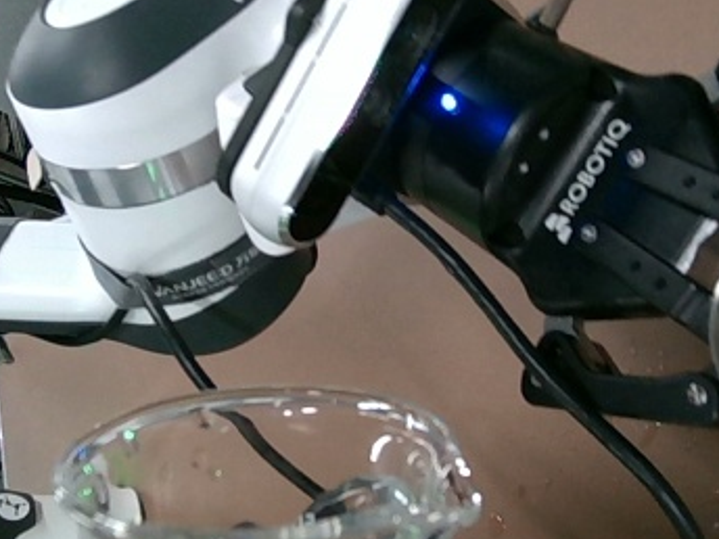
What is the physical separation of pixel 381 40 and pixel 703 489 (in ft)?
1.073

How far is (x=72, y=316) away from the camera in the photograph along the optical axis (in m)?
0.400

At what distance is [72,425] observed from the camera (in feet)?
3.533

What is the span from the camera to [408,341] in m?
0.628

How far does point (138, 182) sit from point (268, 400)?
6.56 inches

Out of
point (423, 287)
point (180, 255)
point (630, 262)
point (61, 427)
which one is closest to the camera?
point (630, 262)

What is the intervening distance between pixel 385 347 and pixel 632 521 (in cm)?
24.7

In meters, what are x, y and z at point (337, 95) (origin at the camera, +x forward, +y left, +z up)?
(0.221, 0.006, 0.048)

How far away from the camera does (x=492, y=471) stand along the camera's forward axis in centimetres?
53.4

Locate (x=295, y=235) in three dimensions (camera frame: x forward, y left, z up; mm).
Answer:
(235, 19, 10)

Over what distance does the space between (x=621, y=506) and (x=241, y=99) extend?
1.078ft

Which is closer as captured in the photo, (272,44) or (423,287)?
(272,44)

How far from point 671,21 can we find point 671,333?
210 mm

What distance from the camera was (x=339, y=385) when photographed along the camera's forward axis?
2.216 feet

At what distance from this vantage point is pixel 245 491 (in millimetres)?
155

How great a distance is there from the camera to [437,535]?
124 millimetres

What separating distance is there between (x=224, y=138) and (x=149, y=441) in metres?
0.137

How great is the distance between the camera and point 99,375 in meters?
1.060

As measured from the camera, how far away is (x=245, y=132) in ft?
0.787

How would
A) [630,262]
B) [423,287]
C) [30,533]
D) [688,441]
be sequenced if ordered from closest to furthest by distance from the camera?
[630,262]
[688,441]
[423,287]
[30,533]

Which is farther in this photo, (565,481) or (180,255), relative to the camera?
(565,481)

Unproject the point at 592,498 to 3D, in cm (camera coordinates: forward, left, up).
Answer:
(47.3, -13.4, -13.2)

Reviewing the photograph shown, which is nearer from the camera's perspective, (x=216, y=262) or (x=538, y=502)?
(x=216, y=262)
